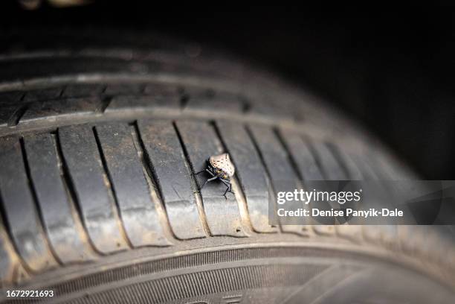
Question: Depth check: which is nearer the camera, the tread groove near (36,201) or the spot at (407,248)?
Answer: The tread groove near (36,201).

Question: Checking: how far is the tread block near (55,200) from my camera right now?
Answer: Roughly 299 mm.

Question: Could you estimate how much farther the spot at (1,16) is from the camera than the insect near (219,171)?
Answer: Roughly 75 mm.

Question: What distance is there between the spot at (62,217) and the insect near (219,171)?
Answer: Roughly 78 mm.

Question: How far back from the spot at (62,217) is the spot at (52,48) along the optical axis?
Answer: Roughly 97 mm.

